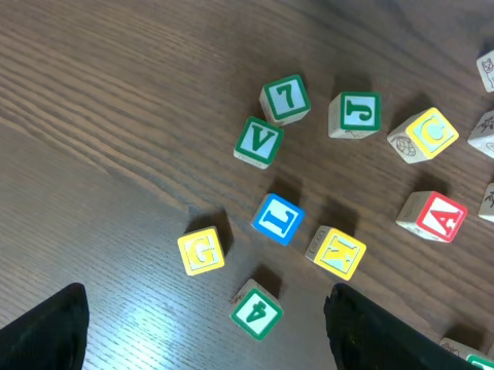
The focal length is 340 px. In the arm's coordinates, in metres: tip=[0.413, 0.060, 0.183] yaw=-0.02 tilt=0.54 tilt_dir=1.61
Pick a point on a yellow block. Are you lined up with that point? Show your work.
Yellow block: at (200, 248)
Where the gripper would land: (210, 247)
Error right in the picture ≈ -0.007 m
Error up in the picture ≈ -0.001 m
Picture right, in the arm's axes = (cos(yaw), sin(yaw)) = (cos(-0.02), sin(-0.02)) = (1.000, -0.020)
Picture up, in the arm's axes = (-sin(yaw), cos(yaw)) = (0.020, 1.000)
Move = error right × picture right + error up × picture up = -0.007 × (1.000, -0.020) + (-0.001) × (0.020, 1.000) = (-0.007, -0.001) m
Target = tip + move = (0.413, 0.060) + (-0.007, -0.001) = (0.406, 0.059) m
Length of the move = √((-0.007)² + (-0.001)²) = 0.007 m
Lined up (within 0.02 m)? 0.007 < 0.02, so yes
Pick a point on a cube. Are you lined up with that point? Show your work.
Cube: at (285, 101)
Where the gripper would land: (210, 247)
Error right in the picture ≈ 0.058 m
Error up in the picture ≈ 0.112 m
Picture right, in the arm's axes = (cos(yaw), sin(yaw)) = (cos(-0.02), sin(-0.02)) = (1.000, -0.020)
Picture up, in the arm's axes = (-sin(yaw), cos(yaw)) = (0.020, 1.000)
Move = error right × picture right + error up × picture up = 0.058 × (1.000, -0.020) + 0.112 × (0.020, 1.000) = (0.060, 0.111) m
Target = tip + move = (0.413, 0.060) + (0.060, 0.111) = (0.473, 0.171) m
Length of the move = √(0.060² + 0.111²) = 0.126 m
Lined up (within 0.02 m)? 0.126 ≥ 0.02, so no
